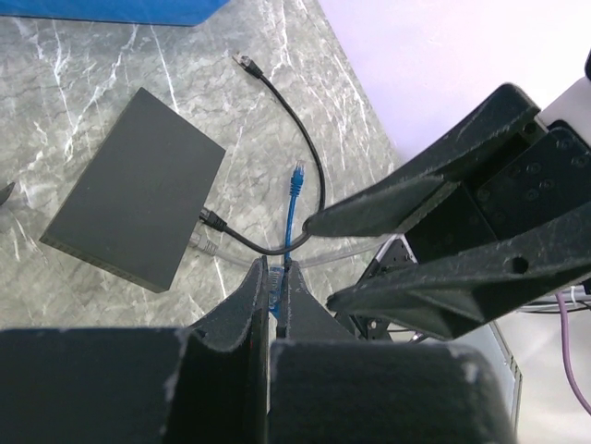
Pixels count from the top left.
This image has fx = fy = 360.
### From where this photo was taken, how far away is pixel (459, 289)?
Approximately 6.3 inches.

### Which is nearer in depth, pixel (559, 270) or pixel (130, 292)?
Pixel (559, 270), I think.

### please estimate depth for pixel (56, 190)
Close to 11.2 inches.

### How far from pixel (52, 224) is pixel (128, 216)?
Estimated: 2.1 inches.

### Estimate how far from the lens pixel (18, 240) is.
10.2 inches from the camera.

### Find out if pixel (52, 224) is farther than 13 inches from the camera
no

